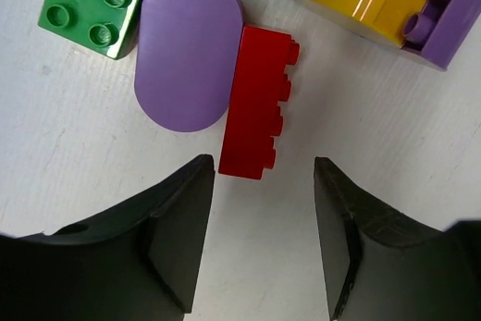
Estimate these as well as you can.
Counting items across the picture from one side, which side, right or left, should you count from for the small purple brick seen at [453, 1] to be counted after the red brick seen at [256, 104]?
A: left
B: right
A
Pulling a string tight with the red brick seen at [256, 104] as the anchor and the small purple brick seen at [453, 1] as the far end, which way does it stretch in the image, left or right?
A: left
B: right
B
